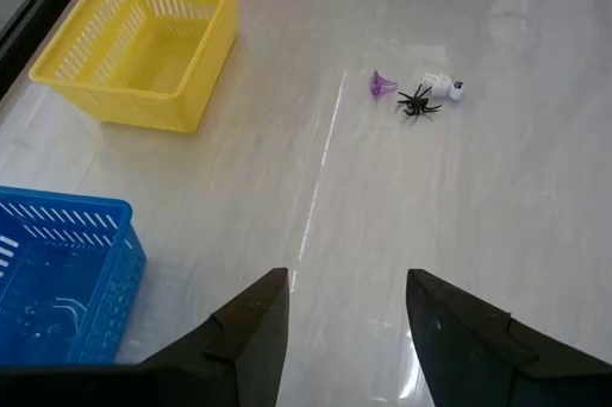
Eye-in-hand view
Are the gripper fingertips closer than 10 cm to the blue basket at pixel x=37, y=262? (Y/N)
N.
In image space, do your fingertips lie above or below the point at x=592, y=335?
Above.
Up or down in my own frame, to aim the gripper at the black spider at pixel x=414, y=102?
Up.
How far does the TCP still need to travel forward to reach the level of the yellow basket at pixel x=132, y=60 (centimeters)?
27.1 cm.
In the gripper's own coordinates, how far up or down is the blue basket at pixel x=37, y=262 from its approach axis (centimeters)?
6.3 cm down.
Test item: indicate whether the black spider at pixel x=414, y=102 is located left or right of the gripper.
Right.
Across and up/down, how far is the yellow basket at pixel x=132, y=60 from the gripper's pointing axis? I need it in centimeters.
17.3 cm left; 7.1 cm up.
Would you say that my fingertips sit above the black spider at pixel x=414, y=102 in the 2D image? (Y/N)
N.
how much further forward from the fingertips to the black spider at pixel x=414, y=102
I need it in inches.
9.0 in.
